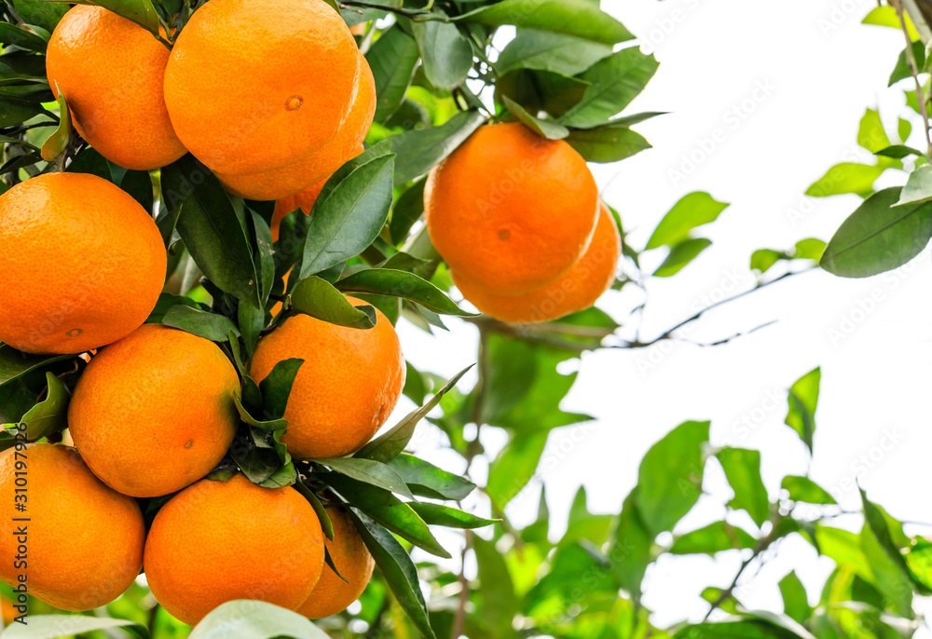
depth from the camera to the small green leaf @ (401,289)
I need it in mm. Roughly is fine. 482 mm
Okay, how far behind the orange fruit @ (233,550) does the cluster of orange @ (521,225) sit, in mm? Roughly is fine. 150 mm
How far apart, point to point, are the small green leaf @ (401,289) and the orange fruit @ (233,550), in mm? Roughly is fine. 120 mm
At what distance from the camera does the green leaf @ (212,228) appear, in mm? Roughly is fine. 491 mm
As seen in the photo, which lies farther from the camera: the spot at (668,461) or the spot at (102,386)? The spot at (668,461)
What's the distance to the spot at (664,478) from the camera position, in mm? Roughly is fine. 808 mm
